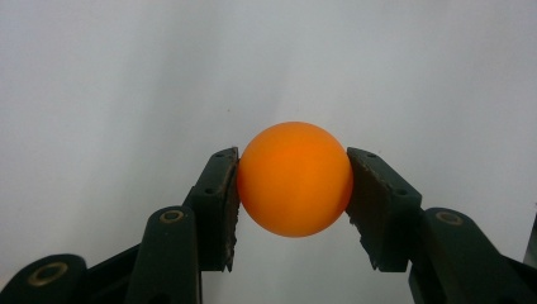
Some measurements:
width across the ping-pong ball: 3.5 centimeters.
